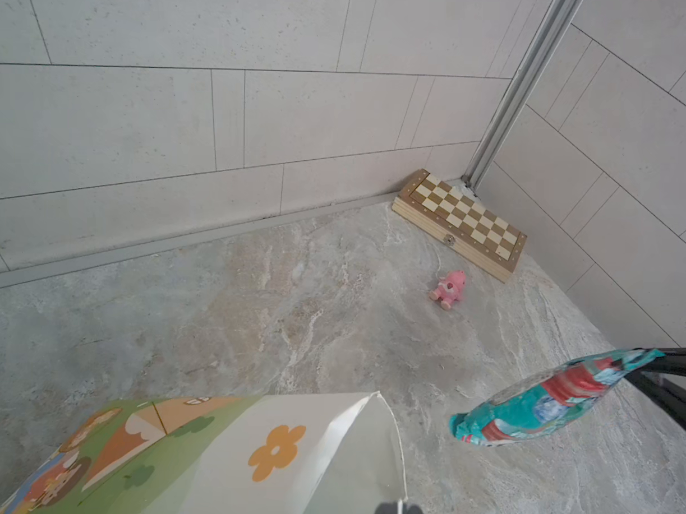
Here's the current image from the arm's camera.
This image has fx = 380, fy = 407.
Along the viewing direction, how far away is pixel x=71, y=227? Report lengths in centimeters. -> 49.0 centimeters from the camera.
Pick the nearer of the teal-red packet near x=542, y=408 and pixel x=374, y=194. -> It looks like the teal-red packet near x=542, y=408 is nearer.
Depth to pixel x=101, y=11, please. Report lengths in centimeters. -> 38.4 centimeters or so.
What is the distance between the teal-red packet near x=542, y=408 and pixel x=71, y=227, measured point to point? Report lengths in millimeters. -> It's about 536 millimeters.
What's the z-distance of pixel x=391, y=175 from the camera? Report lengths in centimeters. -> 73.6 centimeters from the camera.
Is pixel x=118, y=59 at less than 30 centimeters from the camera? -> No.
